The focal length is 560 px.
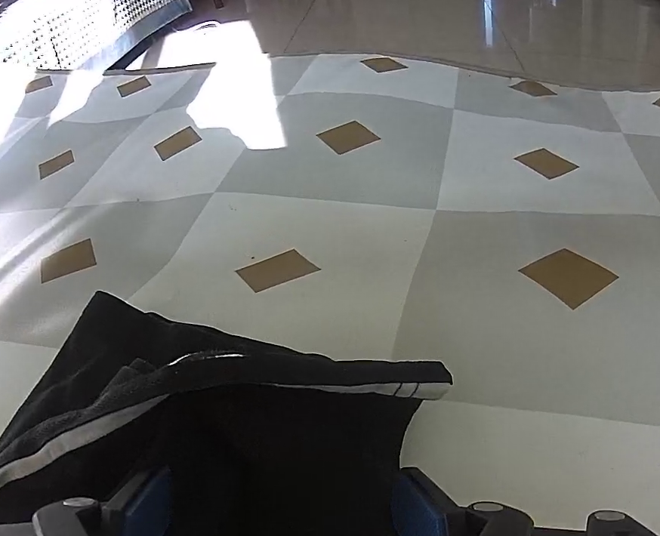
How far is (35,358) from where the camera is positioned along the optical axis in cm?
28.8

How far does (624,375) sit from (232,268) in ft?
0.774

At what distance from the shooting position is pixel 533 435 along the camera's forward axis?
21.5 cm

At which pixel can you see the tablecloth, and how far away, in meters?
(562, 214), 0.364 meters

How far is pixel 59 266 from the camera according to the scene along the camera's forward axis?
38.0 centimetres

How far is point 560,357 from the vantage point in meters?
0.242

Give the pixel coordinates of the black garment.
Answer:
(245, 448)

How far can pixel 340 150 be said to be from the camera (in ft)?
1.508

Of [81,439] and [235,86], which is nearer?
[81,439]

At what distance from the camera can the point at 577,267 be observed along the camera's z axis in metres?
0.290

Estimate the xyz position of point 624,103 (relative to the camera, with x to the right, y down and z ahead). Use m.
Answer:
(0.329, -0.192, 0.549)

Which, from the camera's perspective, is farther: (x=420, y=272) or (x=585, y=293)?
(x=420, y=272)

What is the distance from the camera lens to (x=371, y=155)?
45.3cm

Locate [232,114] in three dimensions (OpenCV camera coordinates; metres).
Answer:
(-0.096, -0.157, 0.551)

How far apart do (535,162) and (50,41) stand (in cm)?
119.0

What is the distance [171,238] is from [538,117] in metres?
0.364

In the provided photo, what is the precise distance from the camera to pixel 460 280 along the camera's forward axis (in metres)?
0.294

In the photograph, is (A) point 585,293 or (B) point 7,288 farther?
(B) point 7,288

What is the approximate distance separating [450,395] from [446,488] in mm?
45
